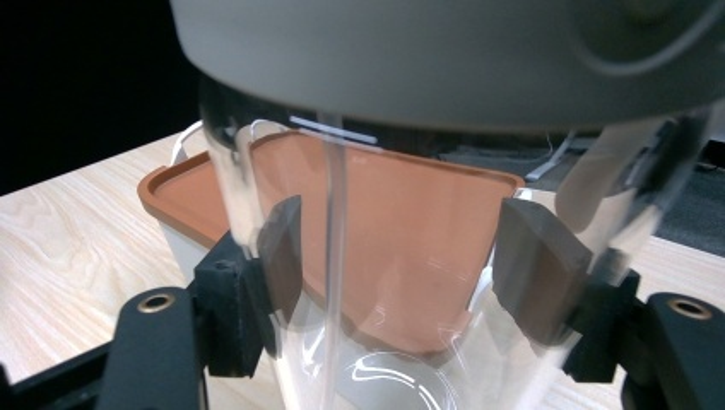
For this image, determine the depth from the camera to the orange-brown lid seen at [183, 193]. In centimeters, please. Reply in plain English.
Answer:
The distance between the lens and the orange-brown lid seen at [183, 193] is 27.7 centimeters.
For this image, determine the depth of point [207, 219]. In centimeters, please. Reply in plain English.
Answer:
The distance between the lens and point [207, 219] is 25.3 centimeters.
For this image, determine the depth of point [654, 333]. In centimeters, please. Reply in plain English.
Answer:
The distance between the lens and point [654, 333] is 6.1 centimeters.
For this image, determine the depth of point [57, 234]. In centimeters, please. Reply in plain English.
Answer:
The distance between the lens and point [57, 234] is 38.4 centimeters.
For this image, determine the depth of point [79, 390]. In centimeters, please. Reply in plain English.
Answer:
The distance between the lens and point [79, 390] is 6.1 centimeters.
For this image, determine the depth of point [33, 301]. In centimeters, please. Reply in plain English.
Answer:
The distance between the lens and point [33, 301] is 30.9 centimeters.
